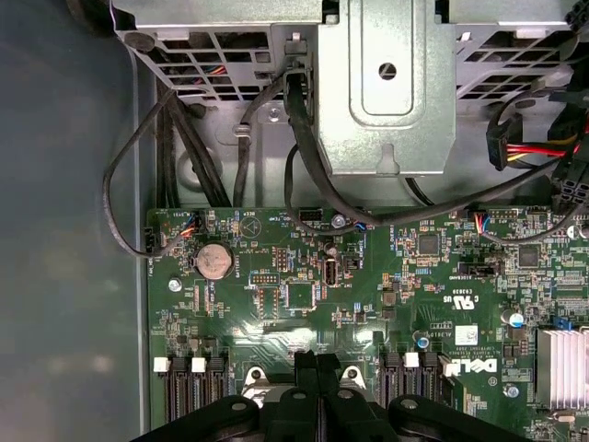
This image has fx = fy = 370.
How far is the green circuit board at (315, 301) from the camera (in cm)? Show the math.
True size ~ 22.8 cm
Endpoints: (148, 280), (536, 330)
Apparent size = sqrt((536 - 148)**2 + (330 - 280)**2) = 391 px
Depth = focal length * true size / apparent size = 370 * 22.8 / 391 = 21.6 cm
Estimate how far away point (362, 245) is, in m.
0.21
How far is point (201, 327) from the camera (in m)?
0.21
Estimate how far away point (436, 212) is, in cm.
20.0
